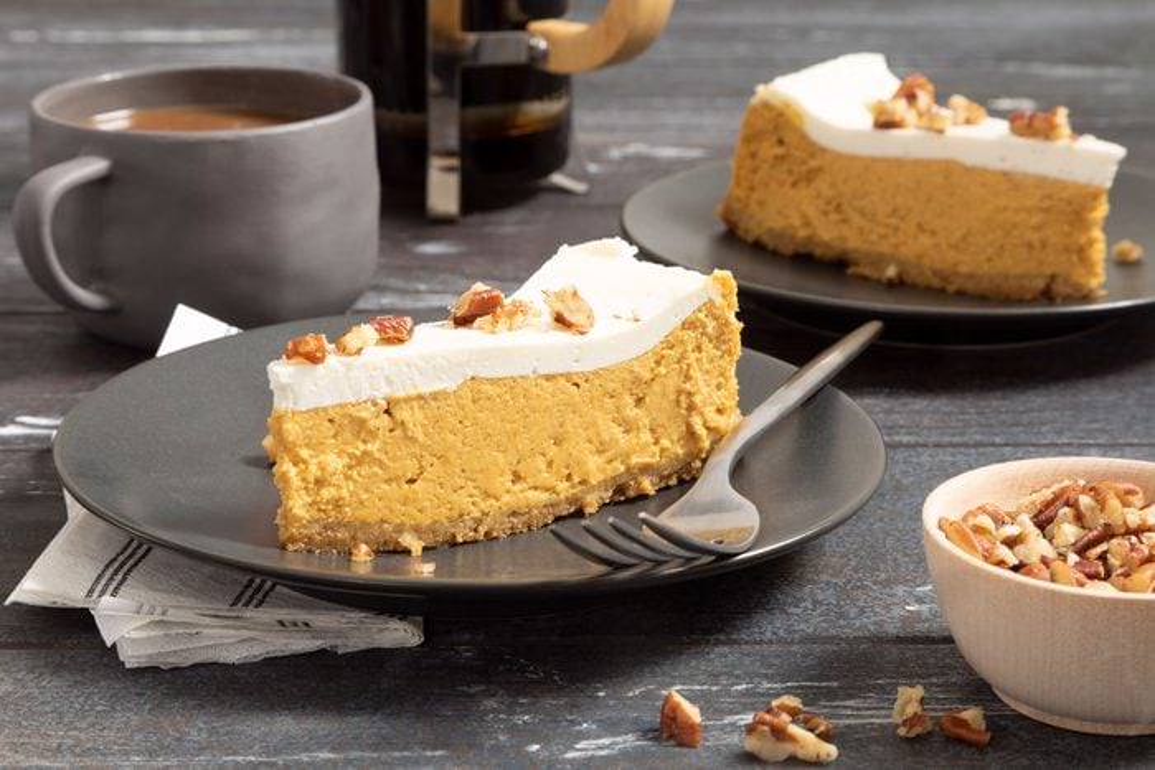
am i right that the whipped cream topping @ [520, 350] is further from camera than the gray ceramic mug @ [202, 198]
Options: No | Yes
No
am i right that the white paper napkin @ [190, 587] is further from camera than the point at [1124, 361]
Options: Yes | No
No
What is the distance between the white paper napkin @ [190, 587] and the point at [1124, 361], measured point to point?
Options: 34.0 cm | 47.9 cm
34.0 cm
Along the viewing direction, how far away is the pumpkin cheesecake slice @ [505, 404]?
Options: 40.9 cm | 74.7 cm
74.7 cm
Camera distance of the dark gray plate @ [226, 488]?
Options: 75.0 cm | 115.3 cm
75.0 cm
